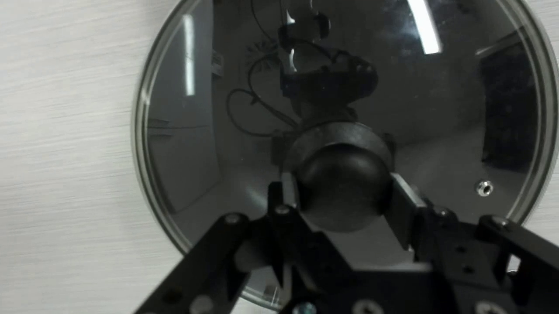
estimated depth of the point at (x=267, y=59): 0.197 m
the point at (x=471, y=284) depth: 0.081 m
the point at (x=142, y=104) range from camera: 0.207 m
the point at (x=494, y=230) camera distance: 0.114 m
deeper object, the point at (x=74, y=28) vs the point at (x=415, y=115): the point at (x=74, y=28)
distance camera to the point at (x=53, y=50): 0.305 m
